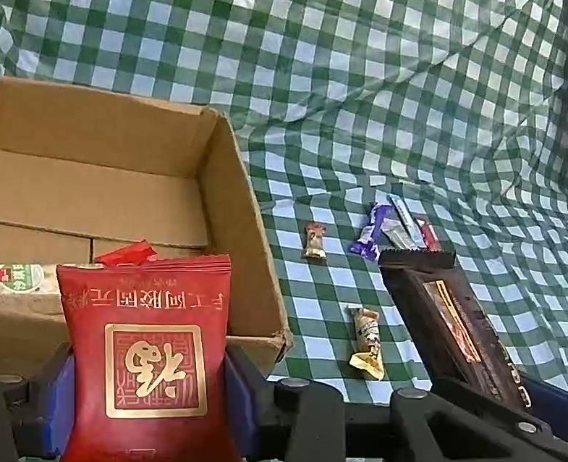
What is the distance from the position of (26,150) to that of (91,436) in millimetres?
555

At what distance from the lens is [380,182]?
87.8cm

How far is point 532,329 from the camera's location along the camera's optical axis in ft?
2.35

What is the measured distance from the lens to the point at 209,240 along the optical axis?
59.2 cm

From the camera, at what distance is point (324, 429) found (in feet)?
0.28

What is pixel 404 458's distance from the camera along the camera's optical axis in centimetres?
8.1

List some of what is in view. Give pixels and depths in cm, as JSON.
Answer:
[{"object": "pale green-labelled wrapper", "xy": [18, 282], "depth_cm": 41.6}, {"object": "checked cloth", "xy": [315, 32], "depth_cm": 82.6}]

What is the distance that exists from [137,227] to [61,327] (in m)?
0.26

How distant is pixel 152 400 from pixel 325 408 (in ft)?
0.17

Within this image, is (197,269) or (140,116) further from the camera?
(140,116)

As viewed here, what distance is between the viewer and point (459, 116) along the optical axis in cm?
96.8

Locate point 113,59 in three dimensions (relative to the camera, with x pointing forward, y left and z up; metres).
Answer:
(0.752, 0.249, 0.261)

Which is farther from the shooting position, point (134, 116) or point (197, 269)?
point (134, 116)

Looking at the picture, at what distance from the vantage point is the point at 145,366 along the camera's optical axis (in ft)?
0.42

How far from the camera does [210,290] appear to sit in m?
0.14

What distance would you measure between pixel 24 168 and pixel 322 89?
0.48m

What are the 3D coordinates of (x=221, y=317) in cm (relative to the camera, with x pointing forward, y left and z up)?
(14.2, 1.7, -2.3)
